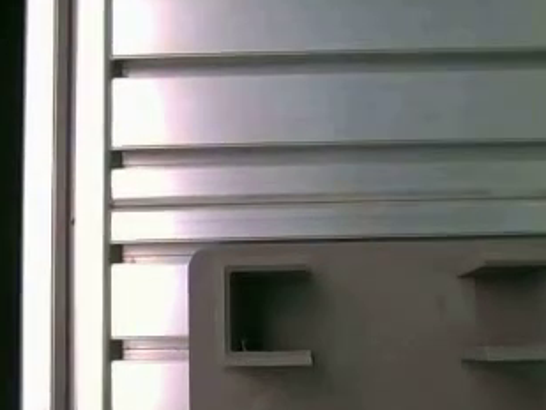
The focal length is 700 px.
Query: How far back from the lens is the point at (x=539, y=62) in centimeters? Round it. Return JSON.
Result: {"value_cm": 31}
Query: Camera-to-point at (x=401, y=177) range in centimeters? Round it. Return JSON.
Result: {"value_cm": 30}
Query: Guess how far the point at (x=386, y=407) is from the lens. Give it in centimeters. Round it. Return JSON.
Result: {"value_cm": 27}
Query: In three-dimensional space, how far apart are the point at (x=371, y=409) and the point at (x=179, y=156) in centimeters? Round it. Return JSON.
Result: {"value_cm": 13}
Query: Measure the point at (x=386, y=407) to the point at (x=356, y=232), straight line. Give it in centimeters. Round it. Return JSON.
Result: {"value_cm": 7}
